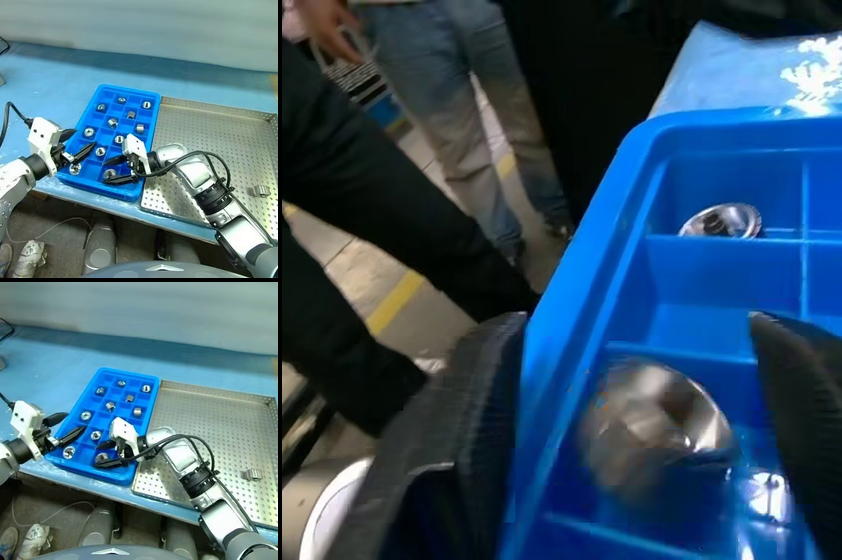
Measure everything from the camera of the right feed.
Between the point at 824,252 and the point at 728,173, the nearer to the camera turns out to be the point at 824,252.
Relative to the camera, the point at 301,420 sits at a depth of 1.053 metres.
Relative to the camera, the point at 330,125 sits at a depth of 0.648 metres.
